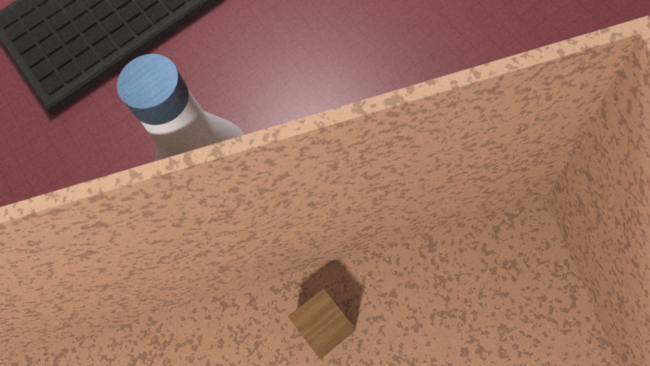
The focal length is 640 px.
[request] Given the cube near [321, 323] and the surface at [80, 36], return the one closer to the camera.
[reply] cube near [321, 323]
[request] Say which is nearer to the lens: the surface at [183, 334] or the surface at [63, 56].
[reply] surface at [183, 334]
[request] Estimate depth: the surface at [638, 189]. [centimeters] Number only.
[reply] 34.5
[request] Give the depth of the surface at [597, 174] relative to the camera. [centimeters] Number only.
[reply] 39.1
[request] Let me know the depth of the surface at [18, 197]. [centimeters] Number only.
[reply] 55.5
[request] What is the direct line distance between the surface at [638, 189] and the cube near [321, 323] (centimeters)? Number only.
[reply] 22.1
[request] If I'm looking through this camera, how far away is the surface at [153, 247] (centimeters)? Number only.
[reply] 37.6
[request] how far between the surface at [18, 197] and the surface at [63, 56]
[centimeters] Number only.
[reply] 13.4
